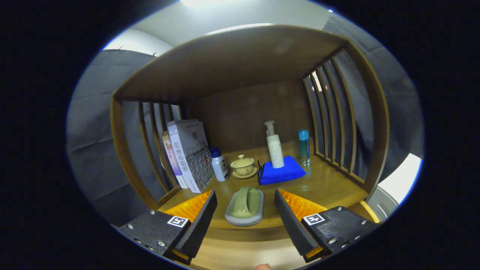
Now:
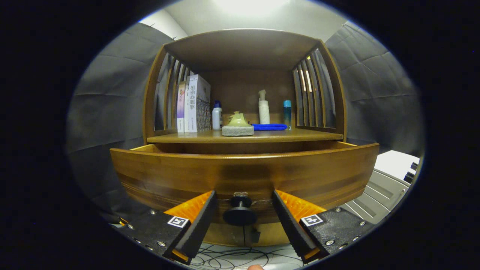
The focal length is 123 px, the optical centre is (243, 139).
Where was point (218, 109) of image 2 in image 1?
[218, 160]
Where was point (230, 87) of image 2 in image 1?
[226, 116]
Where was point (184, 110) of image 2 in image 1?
[179, 168]
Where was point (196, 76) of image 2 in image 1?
[175, 128]
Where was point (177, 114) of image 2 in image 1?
[174, 172]
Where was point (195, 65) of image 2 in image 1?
[174, 98]
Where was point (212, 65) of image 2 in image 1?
[195, 93]
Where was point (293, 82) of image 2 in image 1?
[306, 95]
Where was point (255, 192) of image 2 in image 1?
out of view
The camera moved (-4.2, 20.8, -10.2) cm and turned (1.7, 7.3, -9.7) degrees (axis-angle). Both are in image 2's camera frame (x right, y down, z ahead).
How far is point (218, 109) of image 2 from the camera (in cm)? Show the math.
Match in image 1: (218, 160)
Lens distortion: too large to triangulate
Estimated depth ≈ 48.1 cm
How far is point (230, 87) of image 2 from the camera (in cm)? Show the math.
Match in image 1: (226, 116)
Lens distortion: too large to triangulate
Estimated depth ≈ 58.9 cm
